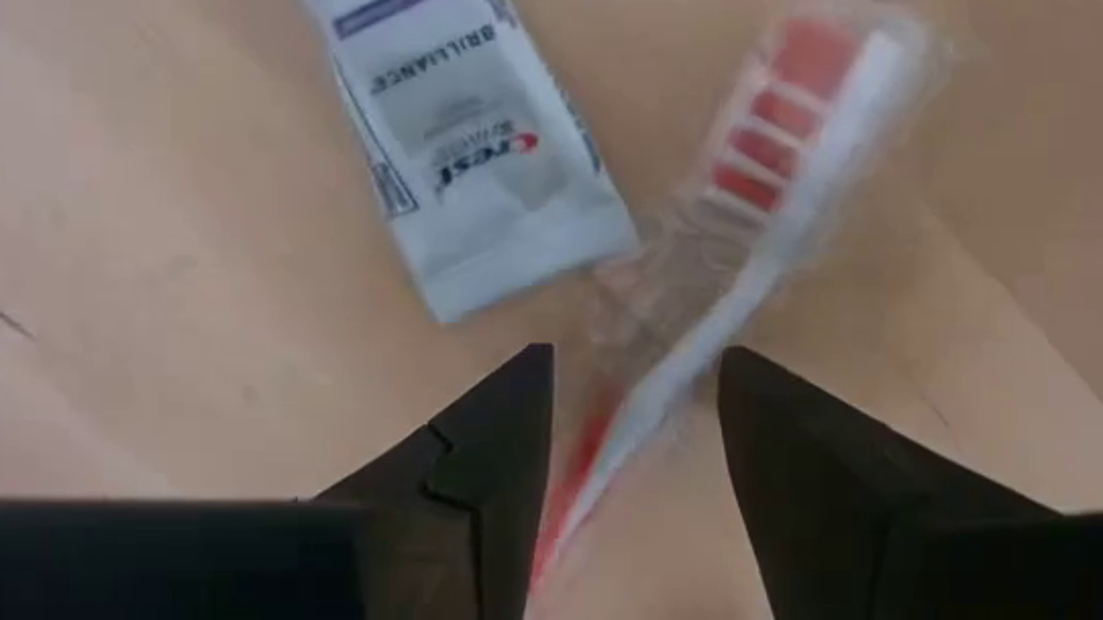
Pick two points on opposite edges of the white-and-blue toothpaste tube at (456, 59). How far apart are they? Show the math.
Physical size ≈ 2.9 cm
Endpoints: (347, 106), (525, 31)
Apparent size = sqrt((525 - 347)^2 + (106 - 31)^2) = 193 px
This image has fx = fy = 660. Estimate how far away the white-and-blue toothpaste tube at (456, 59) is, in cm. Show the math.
Distance from the camera = focal length * physical size / apparent size = 660 * 2.9 / 193 = 9.9 cm
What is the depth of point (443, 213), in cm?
10.4
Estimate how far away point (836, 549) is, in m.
0.067
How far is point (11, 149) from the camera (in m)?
0.117
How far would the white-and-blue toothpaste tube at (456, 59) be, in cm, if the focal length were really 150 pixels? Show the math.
Distance from the camera = focal length * physical size / apparent size = 150 * 2.9 / 193 = 2.3 cm
